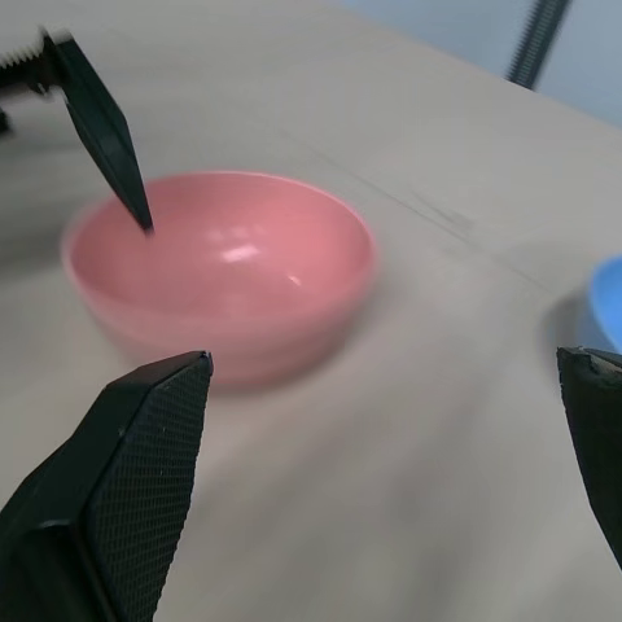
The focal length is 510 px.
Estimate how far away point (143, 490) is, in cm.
6.9
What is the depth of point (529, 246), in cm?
38.6
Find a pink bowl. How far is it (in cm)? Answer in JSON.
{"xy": [254, 271], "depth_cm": 28.4}
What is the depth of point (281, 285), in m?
0.283
